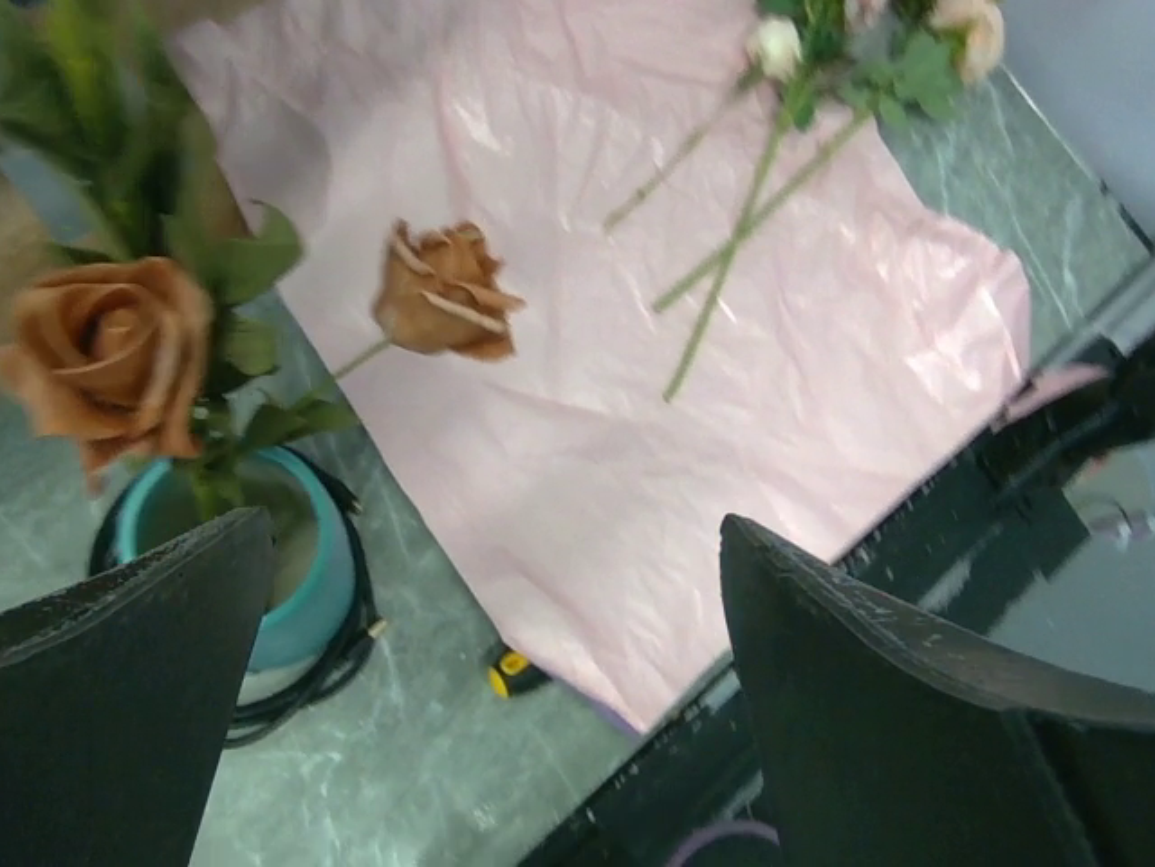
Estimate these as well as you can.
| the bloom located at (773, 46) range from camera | 63 cm. |
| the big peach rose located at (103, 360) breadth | 4 cm. |
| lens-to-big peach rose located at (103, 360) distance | 16 cm. |
